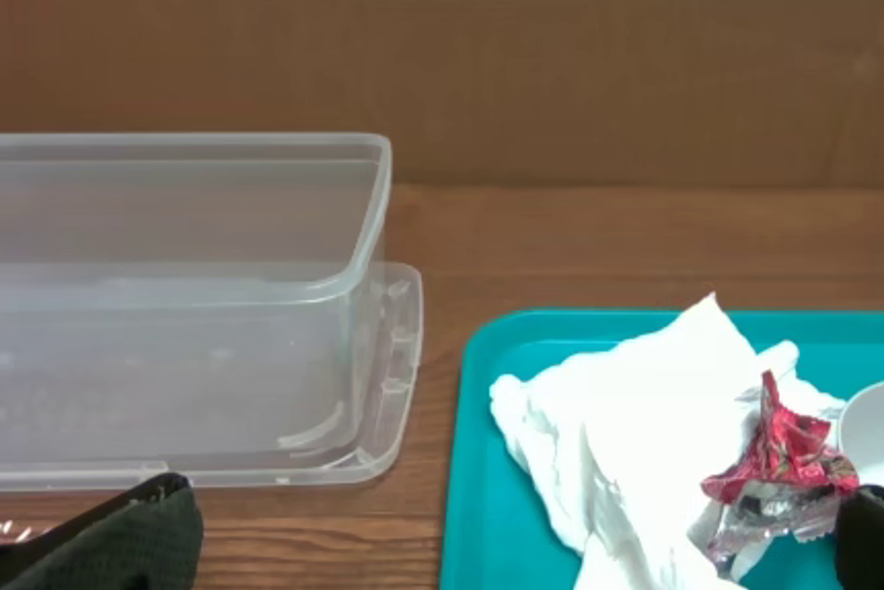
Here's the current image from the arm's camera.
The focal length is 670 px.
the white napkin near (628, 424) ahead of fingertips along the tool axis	7.1 in
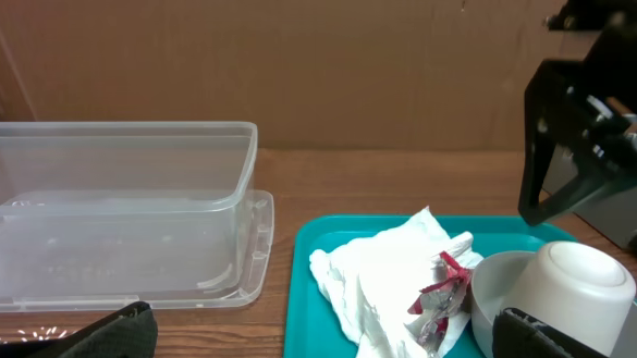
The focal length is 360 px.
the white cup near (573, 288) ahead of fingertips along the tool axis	3.9 in
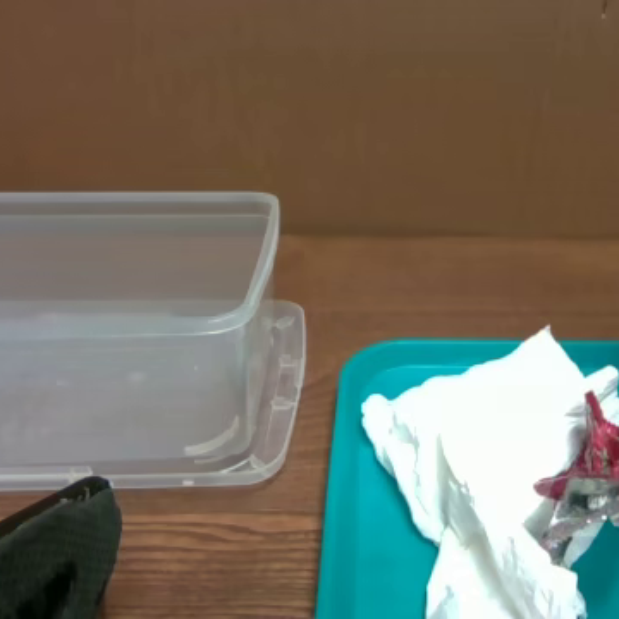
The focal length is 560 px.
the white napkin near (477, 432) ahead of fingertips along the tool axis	7.2 in
